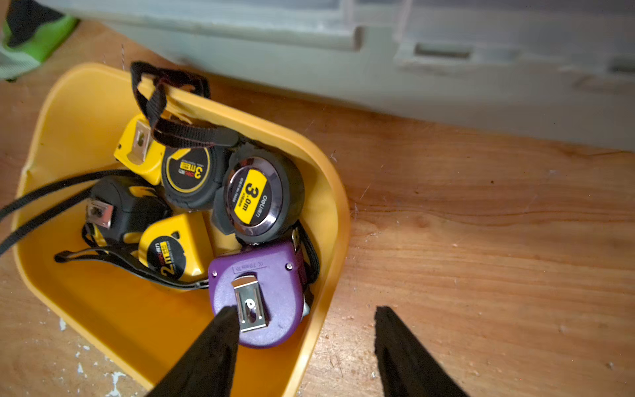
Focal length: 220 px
1. What is the separation between the fingertips and the round black tape measure seen at (259, 200) in centimeters? Tell me briefly.
About 7.9cm from the round black tape measure seen at (259, 200).
2. Before grasping the yellow storage box seen at (142, 323), should you move the gripper right?
no
3. Ignoring left-right and up-down, how far ahead of the fingers along the gripper's pointing direction is the yellow storage box seen at (142, 323) in centimeters? Tell me briefly.
4.4cm from the fingertips.
4. From what the wrist cam shows, up or down to be dead-on the yellow storage box seen at (142, 323)? Tell me briefly.
Looks like down.
